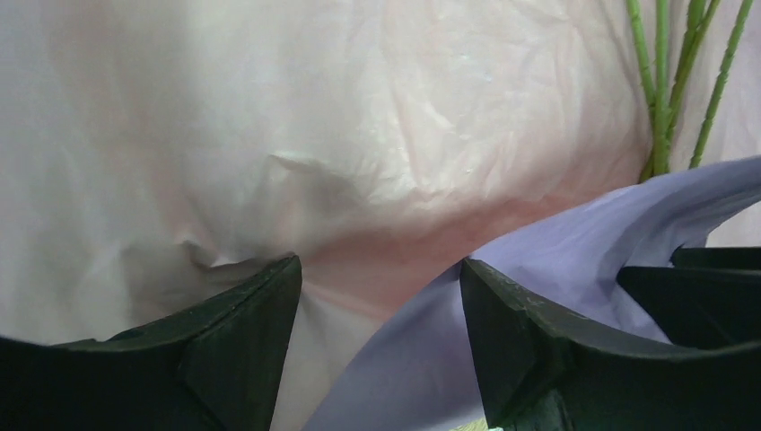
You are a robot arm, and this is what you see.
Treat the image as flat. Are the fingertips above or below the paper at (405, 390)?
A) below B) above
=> B
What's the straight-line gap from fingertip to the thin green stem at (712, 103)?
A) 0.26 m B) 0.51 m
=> A
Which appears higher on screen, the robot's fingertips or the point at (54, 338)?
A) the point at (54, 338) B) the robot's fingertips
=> B
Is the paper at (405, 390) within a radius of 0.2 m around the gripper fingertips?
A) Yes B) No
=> A
